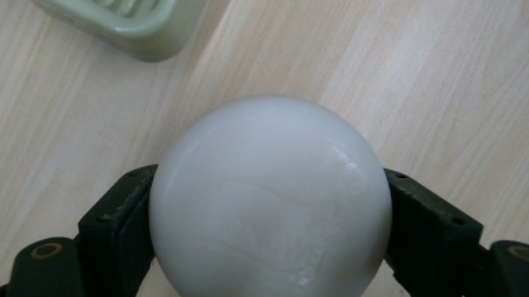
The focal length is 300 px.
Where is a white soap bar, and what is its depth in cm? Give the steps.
Position in the image: (270, 212)
Edges: (151, 214), (390, 214)
Size in the image = 390 - 151 = 239 px
Physical size ≈ 6.1 cm
Depth = focal length × physical size / size in the image = 300 × 6.1 / 239 = 7.7 cm
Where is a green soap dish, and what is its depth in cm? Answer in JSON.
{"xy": [145, 25], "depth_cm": 12.2}
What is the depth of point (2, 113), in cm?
15.5
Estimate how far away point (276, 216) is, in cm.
7.2
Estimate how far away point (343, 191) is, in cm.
7.2
